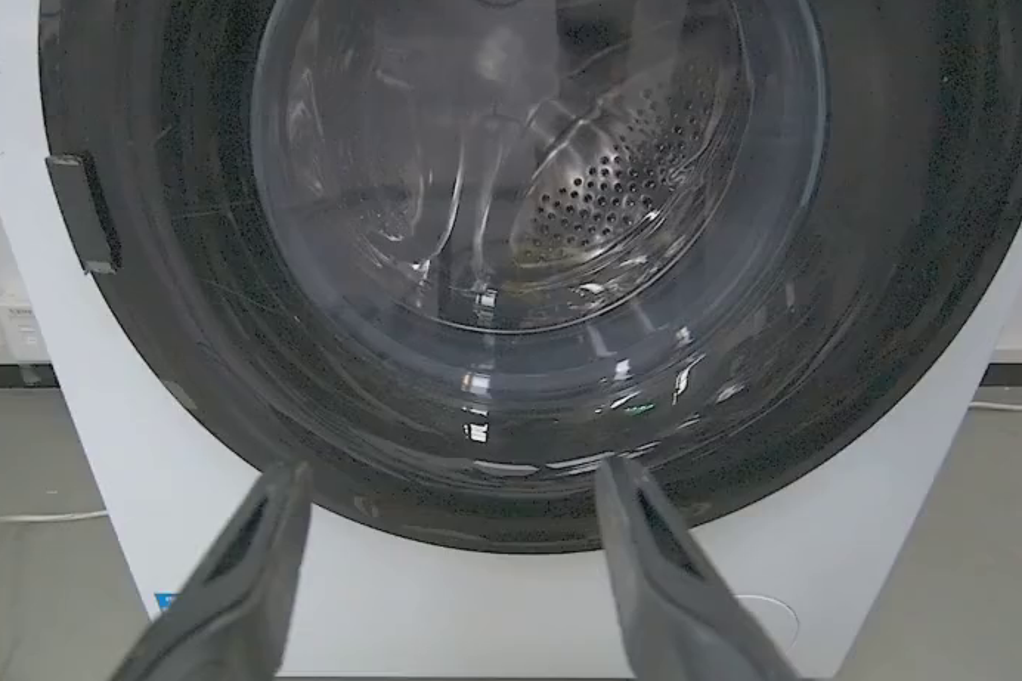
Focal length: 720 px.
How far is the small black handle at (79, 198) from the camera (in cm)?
34.8
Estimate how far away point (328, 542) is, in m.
0.549
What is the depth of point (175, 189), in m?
0.379
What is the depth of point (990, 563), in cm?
80.5
